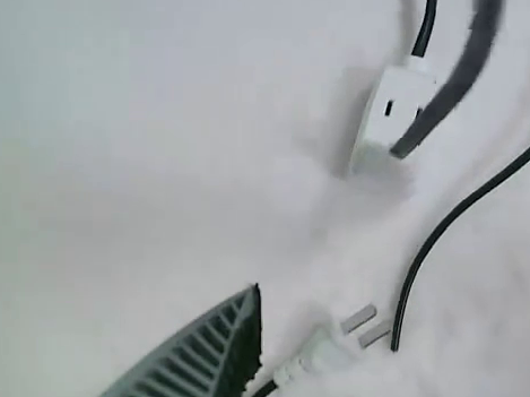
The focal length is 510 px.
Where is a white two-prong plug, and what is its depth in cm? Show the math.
Location: (332, 346)
Opposite edges: (278, 368), (389, 323)
Span in the image = √((389 − 278)² + (368 − 323)²) = 120 px
Physical span ≈ 5.1 cm
Depth = focal length × physical span / span in the image = 510 × 5.1 / 120 = 21.7 cm
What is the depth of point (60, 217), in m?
0.23
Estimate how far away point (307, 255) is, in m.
0.22
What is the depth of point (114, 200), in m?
0.23
